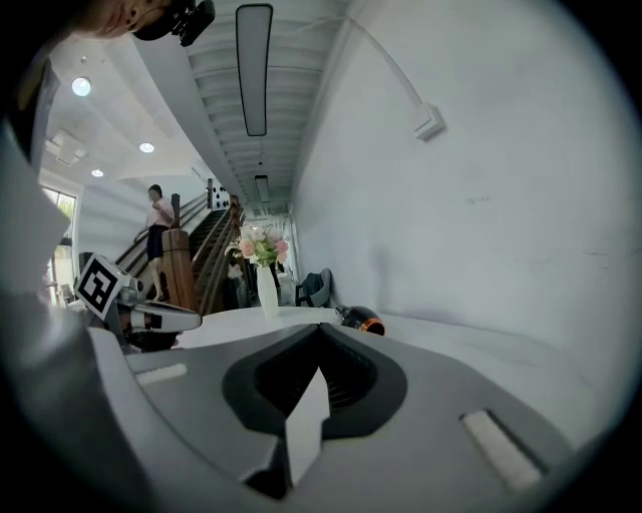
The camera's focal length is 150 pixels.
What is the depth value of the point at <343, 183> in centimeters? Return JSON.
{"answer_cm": 98}
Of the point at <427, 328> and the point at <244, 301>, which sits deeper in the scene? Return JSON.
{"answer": "point at <244, 301>"}
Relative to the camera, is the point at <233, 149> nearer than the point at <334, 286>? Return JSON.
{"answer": false}
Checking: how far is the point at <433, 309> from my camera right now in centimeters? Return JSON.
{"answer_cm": 44}
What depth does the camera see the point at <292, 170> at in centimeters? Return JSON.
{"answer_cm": 296}
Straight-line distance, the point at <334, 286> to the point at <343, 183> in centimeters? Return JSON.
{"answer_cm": 93}
